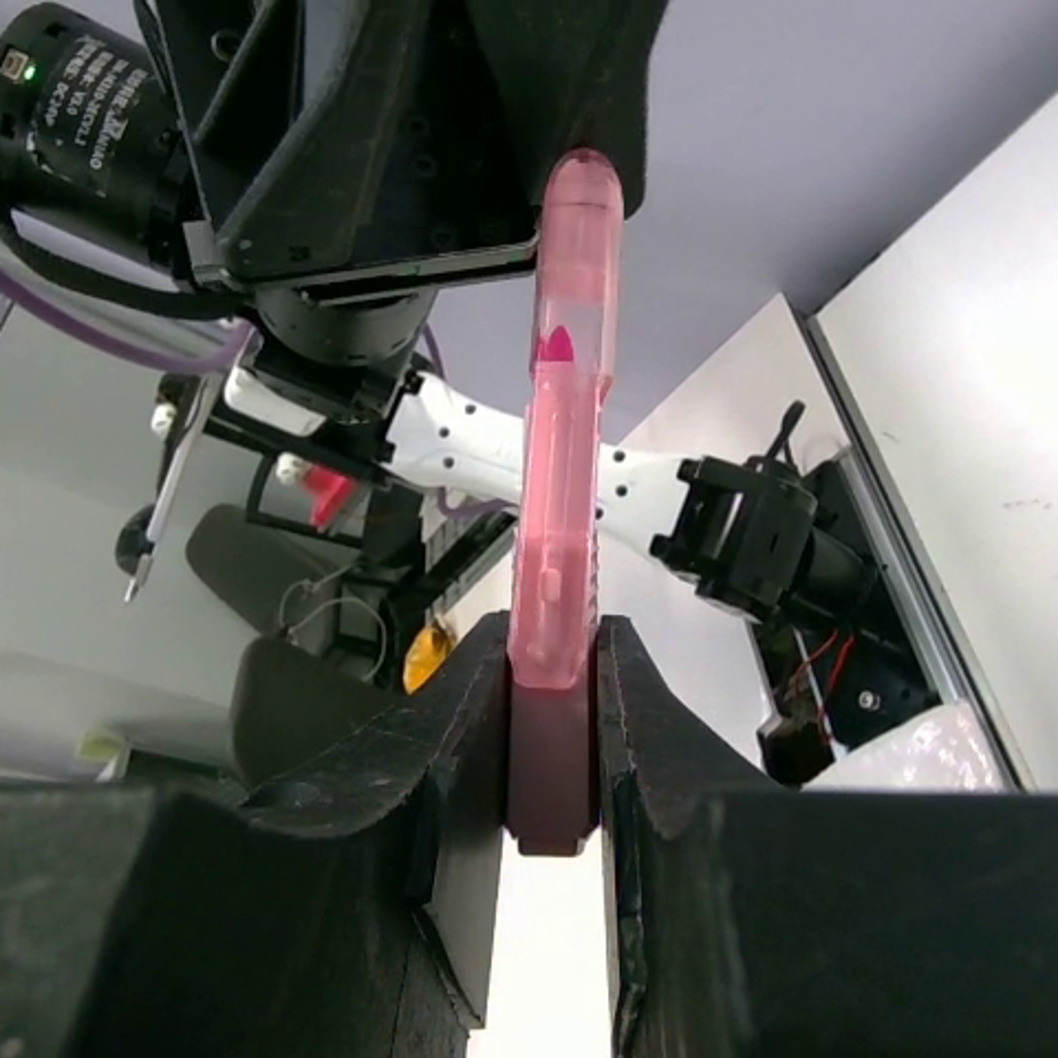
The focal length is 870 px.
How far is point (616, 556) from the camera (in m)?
0.809
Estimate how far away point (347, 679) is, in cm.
190.0
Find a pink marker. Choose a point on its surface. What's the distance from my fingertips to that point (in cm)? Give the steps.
Where the fingertips would meet: at (555, 634), depth: about 14.9 cm
Pink marker: at (583, 208), depth: about 13.7 cm
Ahead = object depth - fingertip depth = 13.7 - 14.9 = -1.2 cm
Right of the fingertips: about 0.5 cm
Down from the fingertips: about -6.9 cm
Distance = sqrt(ahead^2 + right^2 + down^2) = sqrt((-1.2)^2 + 0.5^2 + (-6.9)^2) = 7.0 cm
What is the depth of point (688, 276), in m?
0.726
